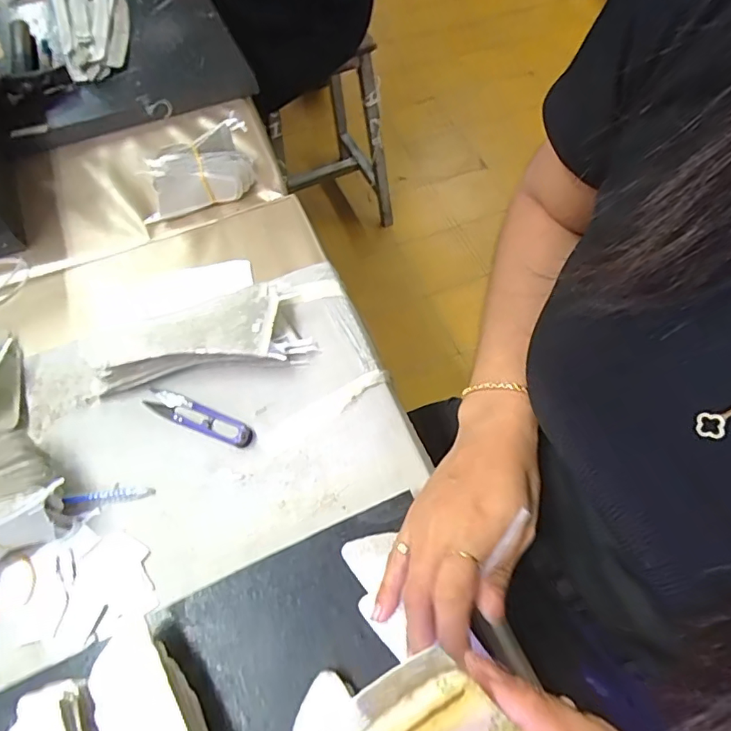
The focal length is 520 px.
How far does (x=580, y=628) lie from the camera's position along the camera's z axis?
35.6 cm

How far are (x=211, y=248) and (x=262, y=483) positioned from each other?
26.1 centimetres

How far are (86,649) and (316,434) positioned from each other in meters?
0.21

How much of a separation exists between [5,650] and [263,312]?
0.976ft

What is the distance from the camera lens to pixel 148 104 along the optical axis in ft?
2.01

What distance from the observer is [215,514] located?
0.39 metres

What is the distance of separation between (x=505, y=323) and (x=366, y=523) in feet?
0.56

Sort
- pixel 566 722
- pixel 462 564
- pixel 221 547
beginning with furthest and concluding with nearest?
1. pixel 221 547
2. pixel 462 564
3. pixel 566 722

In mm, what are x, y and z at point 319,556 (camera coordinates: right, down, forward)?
(-32, 130, 351)

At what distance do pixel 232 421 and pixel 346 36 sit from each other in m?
0.92

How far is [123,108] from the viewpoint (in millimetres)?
616

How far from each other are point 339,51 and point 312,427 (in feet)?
2.99

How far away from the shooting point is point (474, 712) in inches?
7.53

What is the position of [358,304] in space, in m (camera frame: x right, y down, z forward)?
(-0.019, -0.159, 1.345)

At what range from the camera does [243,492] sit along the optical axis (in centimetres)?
39.6

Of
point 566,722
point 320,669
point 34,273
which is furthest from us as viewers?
point 34,273

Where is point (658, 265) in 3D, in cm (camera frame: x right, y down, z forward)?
(10.6, -3.6, 18.8)

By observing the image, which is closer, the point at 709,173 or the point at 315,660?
the point at 709,173

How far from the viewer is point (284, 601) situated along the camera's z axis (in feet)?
1.11

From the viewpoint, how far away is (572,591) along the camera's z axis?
34.8 cm

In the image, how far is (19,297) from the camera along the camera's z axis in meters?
0.48

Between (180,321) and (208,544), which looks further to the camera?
(180,321)

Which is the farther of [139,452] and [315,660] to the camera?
[139,452]
